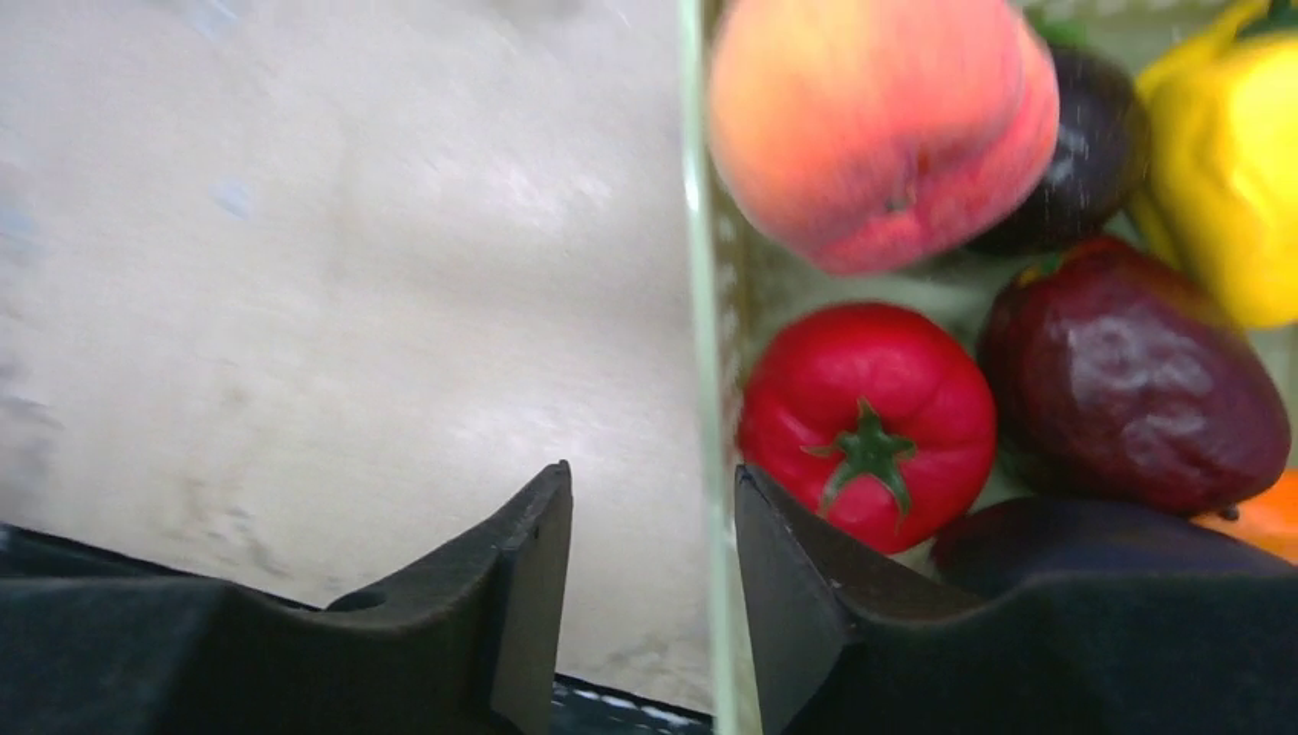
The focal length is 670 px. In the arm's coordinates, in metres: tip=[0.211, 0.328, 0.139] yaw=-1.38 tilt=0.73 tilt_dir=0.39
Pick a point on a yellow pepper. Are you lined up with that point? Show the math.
Yellow pepper: pixel (1214, 202)
Spot straight below the gripper: (708, 410)
Gap right in the picture: about 0.143 m
Gap up in the picture: about 0.069 m
Picture right, in the arm's axes = (cos(yaw), sin(yaw)) = (cos(-1.38), sin(-1.38)) = (0.190, -0.982)
Picture up, in the arm's axes = (-sin(yaw), cos(yaw)) = (0.982, 0.190)
Move = gap right * picture right + gap up * picture up = 0.143 * (0.190, -0.982) + 0.069 * (0.982, 0.190) = (0.095, -0.127) m
Goal = tip + move = (0.211, 0.328) + (0.095, -0.127) = (0.306, 0.201) m
Distance to move = sqrt(0.095^2 + (-0.127)^2) = 0.159 m
Lined up (within 0.02 m)? 0.159 >= 0.02, so no
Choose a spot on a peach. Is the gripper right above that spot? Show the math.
Peach: pixel (885, 98)
Spot straight below the gripper: (708, 410)
Gap right in the picture: about 0.047 m
Gap up in the picture: about 0.081 m
Picture right, in the arm's axes = (cos(yaw), sin(yaw)) = (cos(-1.38), sin(-1.38)) = (0.190, -0.982)
Picture up, in the arm's axes = (-sin(yaw), cos(yaw)) = (0.982, 0.190)
Move = gap right * picture right + gap up * picture up = 0.047 * (0.190, -0.982) + 0.081 * (0.982, 0.190) = (0.088, -0.031) m
Goal = tip + move = (0.211, 0.328) + (0.088, -0.031) = (0.299, 0.297) m
Distance to move = sqrt(0.088^2 + (-0.031)^2) = 0.093 m
Lined up (within 0.02 m)? 0.093 >= 0.02, so no
